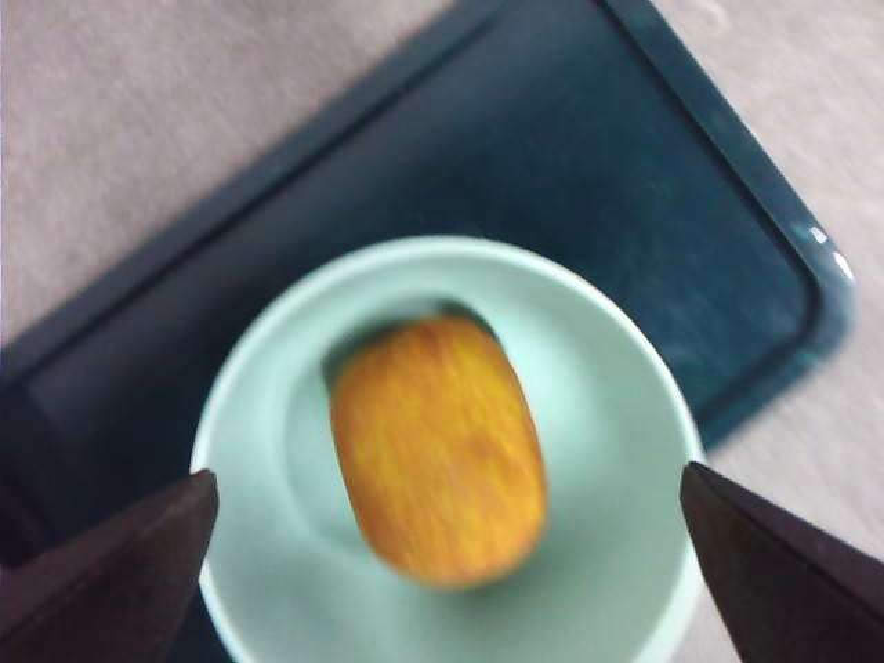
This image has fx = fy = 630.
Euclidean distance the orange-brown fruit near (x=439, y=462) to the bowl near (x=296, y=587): 5.8cm
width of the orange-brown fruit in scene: 5.3cm
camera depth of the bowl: 17.7cm
